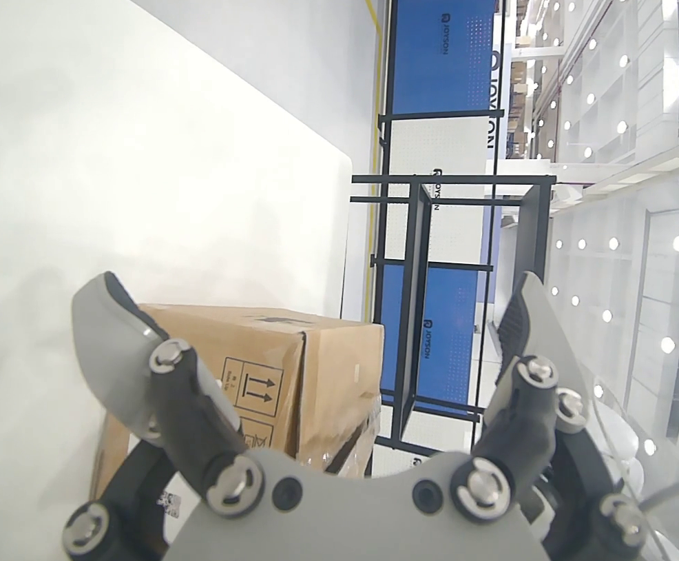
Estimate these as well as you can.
- the point at x=491, y=258 distance from the box seen at x=266, y=367 (feet): 10
- closest to lens, the point at x=491, y=258 or the box seen at x=266, y=367: box seen at x=266, y=367
- farthest of the point at x=385, y=70 and the point at x=49, y=491: point at x=385, y=70
